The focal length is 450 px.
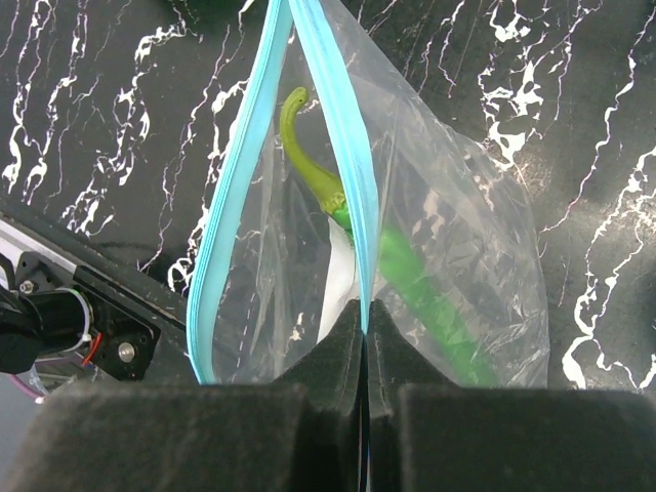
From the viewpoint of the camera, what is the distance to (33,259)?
0.518m

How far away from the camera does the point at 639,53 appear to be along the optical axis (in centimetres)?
28.7

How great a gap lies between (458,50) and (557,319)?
0.713ft

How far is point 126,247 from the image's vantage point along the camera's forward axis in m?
0.471

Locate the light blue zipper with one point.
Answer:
(233, 205)

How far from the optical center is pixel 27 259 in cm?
52.1

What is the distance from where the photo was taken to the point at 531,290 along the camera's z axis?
318 millimetres

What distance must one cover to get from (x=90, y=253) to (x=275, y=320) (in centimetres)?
22.9

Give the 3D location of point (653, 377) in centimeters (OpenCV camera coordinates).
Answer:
(22.8, 9.3, 28.8)

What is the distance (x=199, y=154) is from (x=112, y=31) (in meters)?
0.167

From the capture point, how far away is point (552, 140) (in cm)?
31.0

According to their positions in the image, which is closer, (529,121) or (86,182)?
(529,121)

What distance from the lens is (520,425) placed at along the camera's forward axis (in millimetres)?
31

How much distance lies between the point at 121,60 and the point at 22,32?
147 millimetres

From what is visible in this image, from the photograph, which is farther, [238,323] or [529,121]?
[238,323]

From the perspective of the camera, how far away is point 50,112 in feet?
1.665

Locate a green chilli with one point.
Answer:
[386,246]

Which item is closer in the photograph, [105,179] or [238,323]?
[238,323]

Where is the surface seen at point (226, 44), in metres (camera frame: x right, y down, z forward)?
(-0.092, -0.184, 0.417)

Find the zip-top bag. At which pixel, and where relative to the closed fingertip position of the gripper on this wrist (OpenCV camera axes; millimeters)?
(468,256), offset (97, -12, 188)
